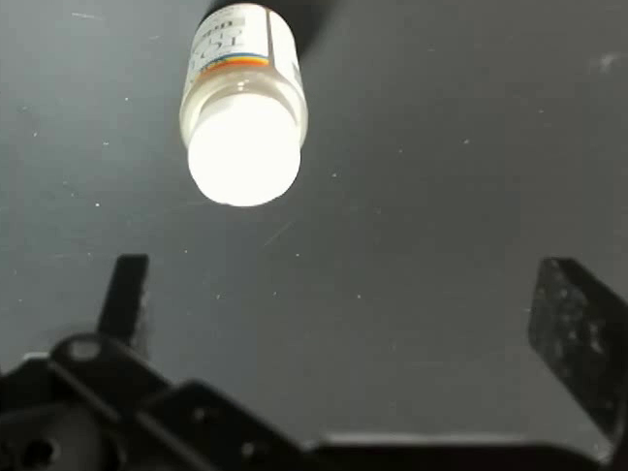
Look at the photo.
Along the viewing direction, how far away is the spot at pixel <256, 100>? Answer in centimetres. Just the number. 25.4
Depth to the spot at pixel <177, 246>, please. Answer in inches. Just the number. 16.2
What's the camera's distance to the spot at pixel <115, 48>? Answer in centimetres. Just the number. 33.7
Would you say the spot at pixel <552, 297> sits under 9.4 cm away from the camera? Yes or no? no
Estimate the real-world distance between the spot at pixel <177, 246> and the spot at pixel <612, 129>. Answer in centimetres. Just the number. 24.1
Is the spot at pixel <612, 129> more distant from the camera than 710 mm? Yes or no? no
